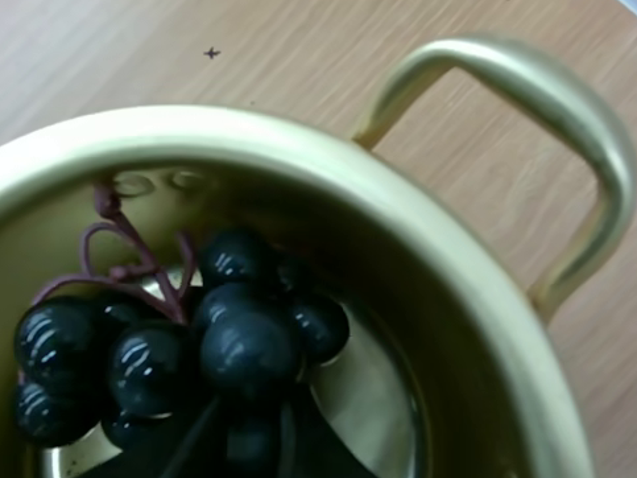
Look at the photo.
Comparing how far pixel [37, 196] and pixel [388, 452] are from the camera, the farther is pixel [388, 452].
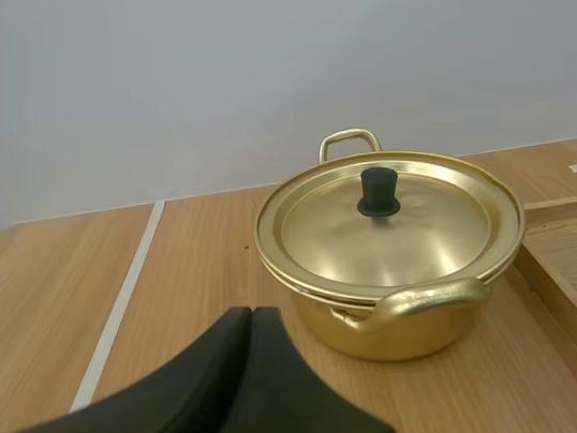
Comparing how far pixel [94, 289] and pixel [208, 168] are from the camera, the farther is pixel [208, 168].
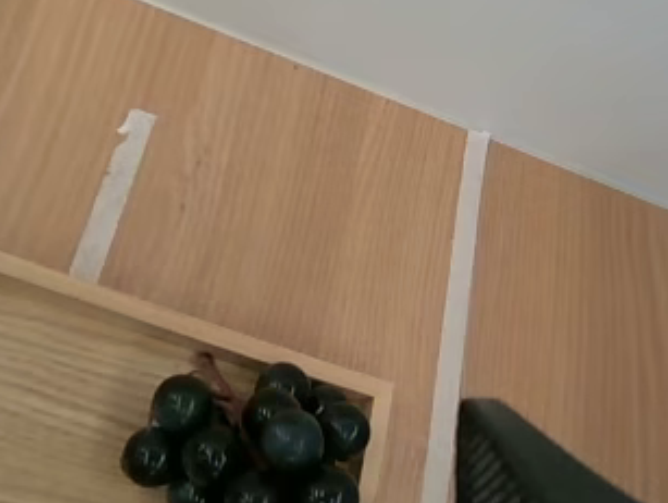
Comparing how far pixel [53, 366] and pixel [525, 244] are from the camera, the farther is pixel [525, 244].
